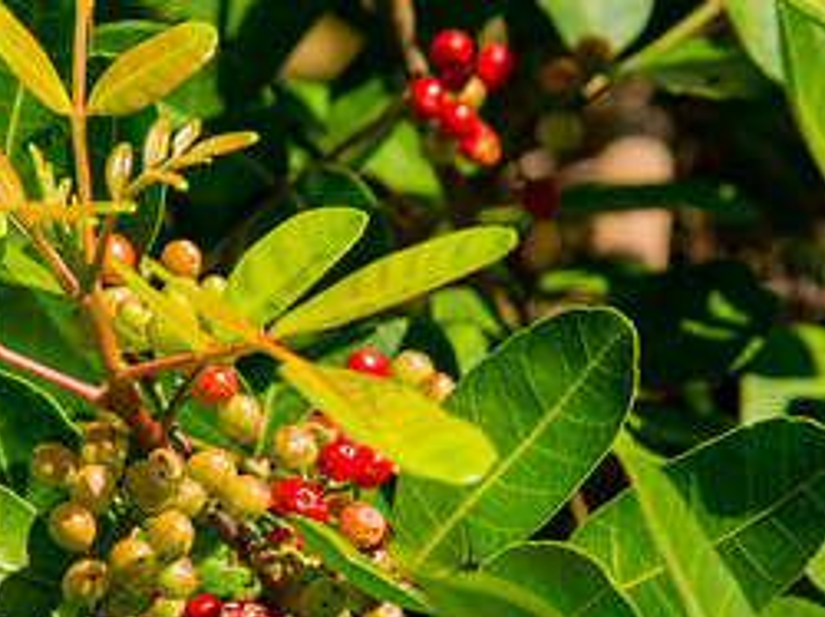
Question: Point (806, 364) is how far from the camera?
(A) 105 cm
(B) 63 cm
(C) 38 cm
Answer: (C) 38 cm

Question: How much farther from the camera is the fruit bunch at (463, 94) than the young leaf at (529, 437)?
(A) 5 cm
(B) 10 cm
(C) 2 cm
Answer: (B) 10 cm

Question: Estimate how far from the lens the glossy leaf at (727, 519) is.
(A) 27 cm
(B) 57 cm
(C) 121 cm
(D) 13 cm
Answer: (A) 27 cm

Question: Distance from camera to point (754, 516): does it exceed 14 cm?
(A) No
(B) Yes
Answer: (B) Yes

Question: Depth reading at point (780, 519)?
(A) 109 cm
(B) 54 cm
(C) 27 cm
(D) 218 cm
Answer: (C) 27 cm

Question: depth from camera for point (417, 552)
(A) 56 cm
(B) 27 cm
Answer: (B) 27 cm

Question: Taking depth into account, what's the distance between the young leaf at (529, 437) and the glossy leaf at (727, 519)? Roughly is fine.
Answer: 3 cm

